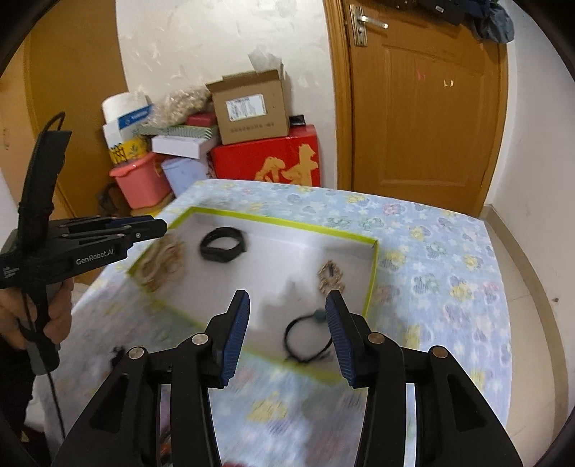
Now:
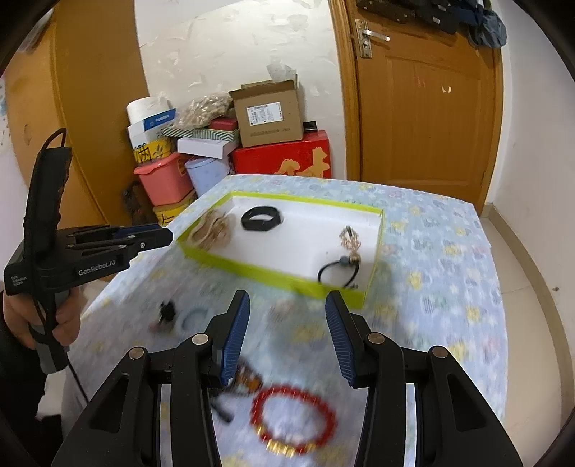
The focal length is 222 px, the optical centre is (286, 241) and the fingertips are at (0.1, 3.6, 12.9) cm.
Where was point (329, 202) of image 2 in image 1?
[307, 225]
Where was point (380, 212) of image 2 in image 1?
[373, 242]
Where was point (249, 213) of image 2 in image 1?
[209, 237]
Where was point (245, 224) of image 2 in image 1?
[203, 253]
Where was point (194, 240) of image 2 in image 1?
[144, 274]
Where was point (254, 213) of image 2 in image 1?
[215, 237]
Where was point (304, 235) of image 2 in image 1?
[274, 269]
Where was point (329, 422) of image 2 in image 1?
out of view
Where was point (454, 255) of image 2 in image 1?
[463, 299]
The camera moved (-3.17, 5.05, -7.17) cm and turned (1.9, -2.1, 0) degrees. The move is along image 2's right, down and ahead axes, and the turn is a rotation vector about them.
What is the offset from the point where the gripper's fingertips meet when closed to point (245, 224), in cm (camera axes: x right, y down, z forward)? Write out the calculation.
Match in image 1: (203, 253)
Lens distortion: small
Corrected for the turn = (203, 253) rotated by (-1.9, 2.1, 0) degrees = (212, 260)
Parallax in y = 260 - 224 = 36 px
Pixels from centre = 260 - 241 = 19 px
Depth = (focal length × move down - pixels from centre × move ahead) / parallax = (222 × 5.05 - 19 × (-7.17)) / 36 = (1121.1 - (-136.23)) / 36 = 1257.33 / 36 = 34.9 cm
Right of the camera = (x - centre x) × depth / focal length = (245 - 286) × 34.9 / 222 = -6.4 cm
Down from the camera = (y - centre y) × depth / focal length = (224 - 241) × 34.9 / 222 = -2.7 cm
Offset = (right, down, depth) - fingertips = (-6.4, -2.7, 34.9) - (0.1, 3.6, 12.9) = (-6.5, -6.3, 22.0) cm
If I closed now, would that point be between the fingertips? no
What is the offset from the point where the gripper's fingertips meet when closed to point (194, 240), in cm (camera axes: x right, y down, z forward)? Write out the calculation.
Match in image 1: (144, 274)
Lens distortion: too large to triangulate
Estimated depth ≈ 30.7 cm
Right of the camera ≈ -13.6 cm
Down from the camera ≈ -0.1 cm
Offset = (right, down, depth) - fingertips = (-13.6, -0.1, 30.7) - (0.1, 3.6, 12.9) = (-13.7, -3.7, 17.8) cm
If I closed now, would that point be between the fingertips? no
